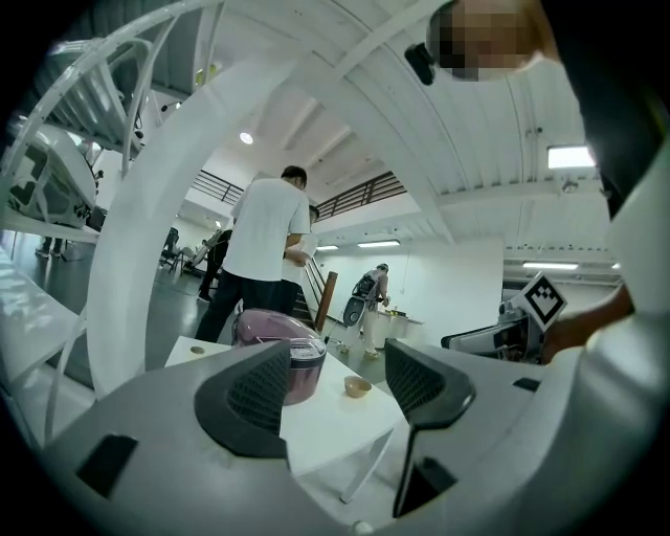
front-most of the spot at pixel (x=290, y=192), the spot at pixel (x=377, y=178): spot at pixel (x=290, y=192)
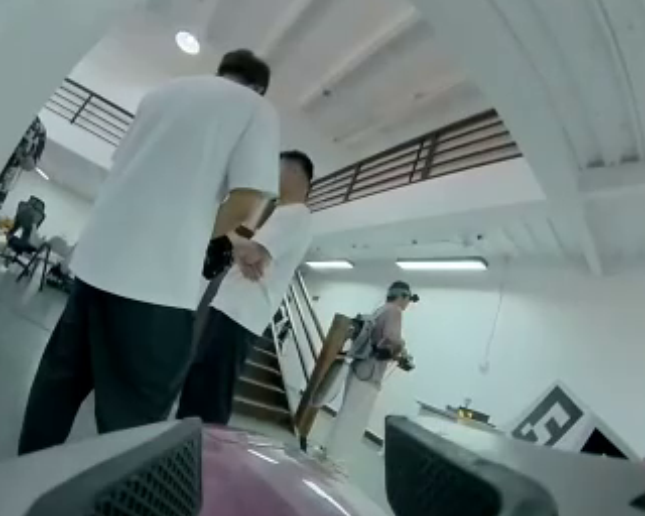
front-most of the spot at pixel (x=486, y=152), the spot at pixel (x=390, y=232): spot at pixel (x=486, y=152)
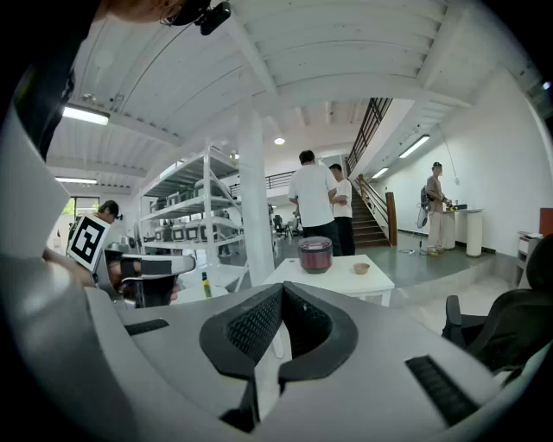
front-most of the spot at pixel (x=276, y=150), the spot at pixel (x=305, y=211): spot at pixel (x=305, y=211)
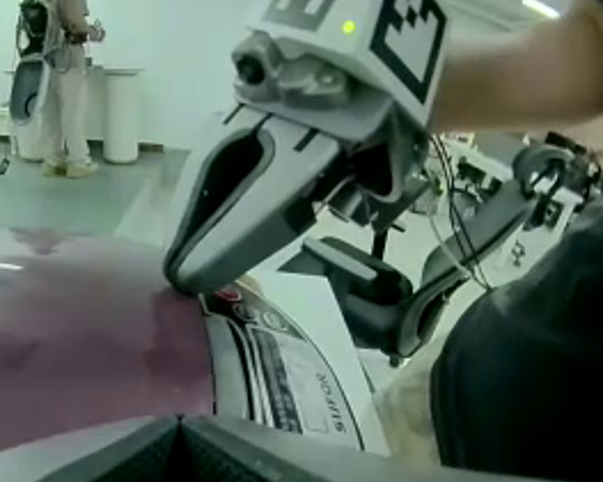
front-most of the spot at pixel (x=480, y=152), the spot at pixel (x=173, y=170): spot at pixel (x=173, y=170)
